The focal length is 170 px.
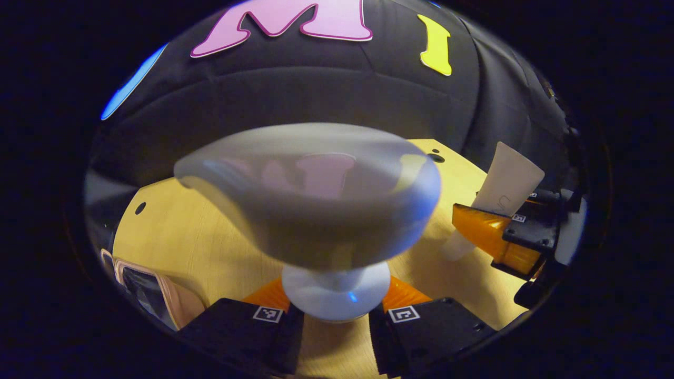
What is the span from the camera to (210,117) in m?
0.239

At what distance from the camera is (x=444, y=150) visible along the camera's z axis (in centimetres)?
45.7

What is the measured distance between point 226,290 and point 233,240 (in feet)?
0.285

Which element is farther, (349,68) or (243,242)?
(349,68)

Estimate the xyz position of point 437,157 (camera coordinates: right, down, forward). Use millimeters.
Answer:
(269, -113, 413)

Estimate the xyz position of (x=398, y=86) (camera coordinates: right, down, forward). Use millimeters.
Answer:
(142, -295, 321)

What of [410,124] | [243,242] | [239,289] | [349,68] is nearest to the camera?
[239,289]

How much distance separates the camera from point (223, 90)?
20.7cm

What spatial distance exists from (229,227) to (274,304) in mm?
194

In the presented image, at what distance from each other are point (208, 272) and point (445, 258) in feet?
1.088

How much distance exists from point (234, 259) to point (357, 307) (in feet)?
0.609

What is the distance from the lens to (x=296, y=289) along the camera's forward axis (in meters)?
0.086

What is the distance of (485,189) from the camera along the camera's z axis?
4.95 inches

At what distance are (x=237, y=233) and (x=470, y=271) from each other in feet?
1.157

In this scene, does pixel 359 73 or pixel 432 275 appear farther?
pixel 359 73

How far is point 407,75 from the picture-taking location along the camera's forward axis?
295mm

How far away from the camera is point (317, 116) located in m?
0.332

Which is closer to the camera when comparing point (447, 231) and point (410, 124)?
point (447, 231)

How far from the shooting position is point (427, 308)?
0.204 ft

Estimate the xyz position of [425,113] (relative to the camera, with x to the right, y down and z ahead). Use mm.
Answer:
(252, -269, 413)

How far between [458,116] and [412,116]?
0.246 meters

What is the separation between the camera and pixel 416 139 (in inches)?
19.47

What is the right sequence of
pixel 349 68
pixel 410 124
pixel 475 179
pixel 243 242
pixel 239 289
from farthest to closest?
1. pixel 410 124
2. pixel 475 179
3. pixel 349 68
4. pixel 243 242
5. pixel 239 289
